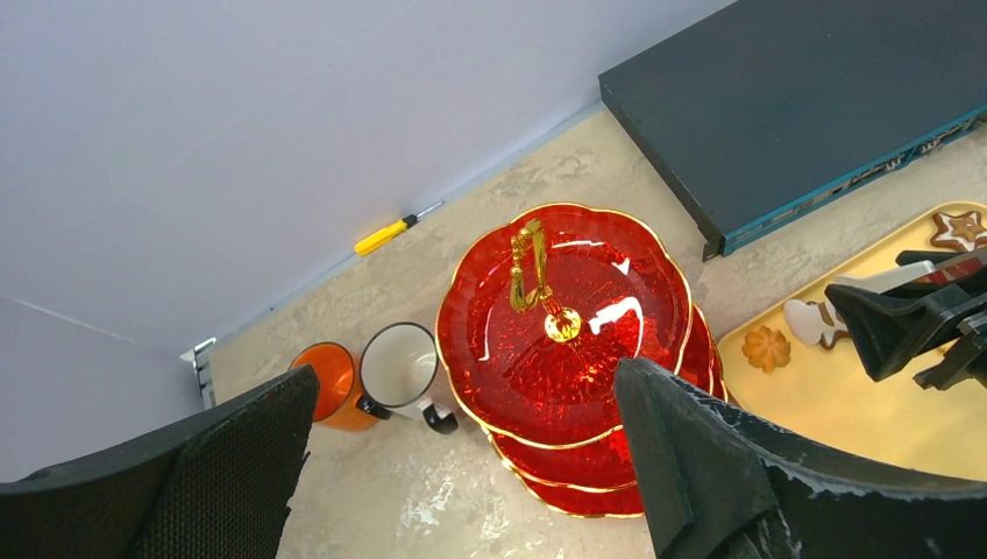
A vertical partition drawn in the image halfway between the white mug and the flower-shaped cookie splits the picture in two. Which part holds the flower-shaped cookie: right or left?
right
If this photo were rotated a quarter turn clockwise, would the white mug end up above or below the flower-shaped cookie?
above
